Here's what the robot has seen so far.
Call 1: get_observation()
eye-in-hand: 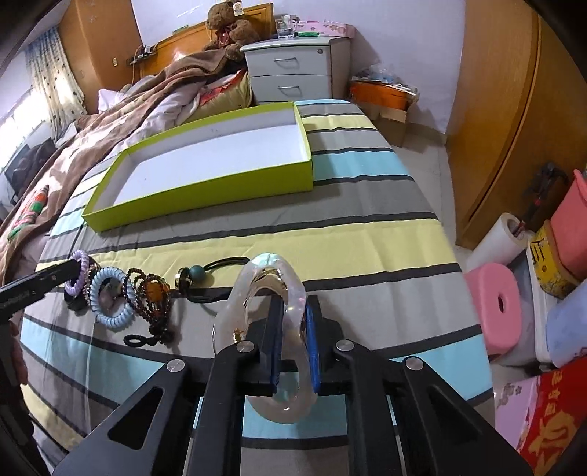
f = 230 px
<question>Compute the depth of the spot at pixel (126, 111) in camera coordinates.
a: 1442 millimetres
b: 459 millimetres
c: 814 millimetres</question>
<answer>c: 814 millimetres</answer>
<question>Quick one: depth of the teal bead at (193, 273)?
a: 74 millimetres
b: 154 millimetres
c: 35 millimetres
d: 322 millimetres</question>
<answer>b: 154 millimetres</answer>
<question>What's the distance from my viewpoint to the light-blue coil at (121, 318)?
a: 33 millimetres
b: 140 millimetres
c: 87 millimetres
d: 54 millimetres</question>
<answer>b: 140 millimetres</answer>
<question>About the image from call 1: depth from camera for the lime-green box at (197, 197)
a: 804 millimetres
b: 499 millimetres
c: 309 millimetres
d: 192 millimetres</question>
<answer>d: 192 millimetres</answer>
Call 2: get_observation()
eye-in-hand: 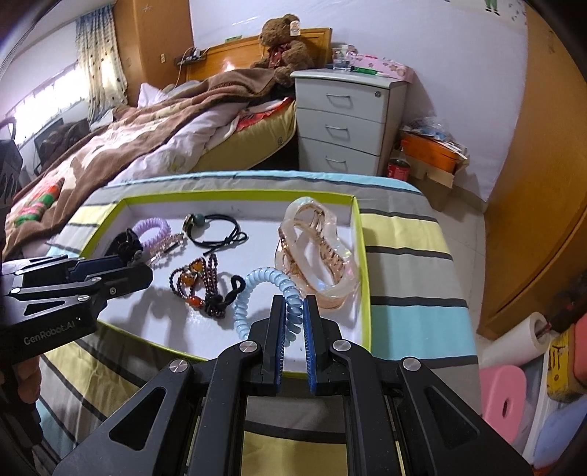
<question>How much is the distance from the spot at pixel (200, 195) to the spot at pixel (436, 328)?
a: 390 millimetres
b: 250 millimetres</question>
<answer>b: 250 millimetres</answer>
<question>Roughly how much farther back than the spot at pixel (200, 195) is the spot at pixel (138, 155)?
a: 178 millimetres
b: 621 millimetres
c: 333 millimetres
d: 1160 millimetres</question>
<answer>c: 333 millimetres</answer>
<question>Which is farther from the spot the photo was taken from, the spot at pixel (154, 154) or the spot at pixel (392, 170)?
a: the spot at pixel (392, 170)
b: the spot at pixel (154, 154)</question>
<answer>a: the spot at pixel (392, 170)</answer>
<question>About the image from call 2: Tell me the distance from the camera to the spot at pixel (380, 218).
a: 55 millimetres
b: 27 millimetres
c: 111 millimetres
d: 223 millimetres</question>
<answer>d: 223 millimetres</answer>
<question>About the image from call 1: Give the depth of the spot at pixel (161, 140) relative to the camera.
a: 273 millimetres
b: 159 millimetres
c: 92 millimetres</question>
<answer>a: 273 millimetres</answer>
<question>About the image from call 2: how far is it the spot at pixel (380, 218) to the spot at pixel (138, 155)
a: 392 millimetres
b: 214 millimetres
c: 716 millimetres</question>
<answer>c: 716 millimetres</answer>
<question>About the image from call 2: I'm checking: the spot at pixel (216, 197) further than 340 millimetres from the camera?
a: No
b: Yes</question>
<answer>a: No</answer>
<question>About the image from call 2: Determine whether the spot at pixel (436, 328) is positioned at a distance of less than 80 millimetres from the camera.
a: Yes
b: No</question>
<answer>b: No</answer>
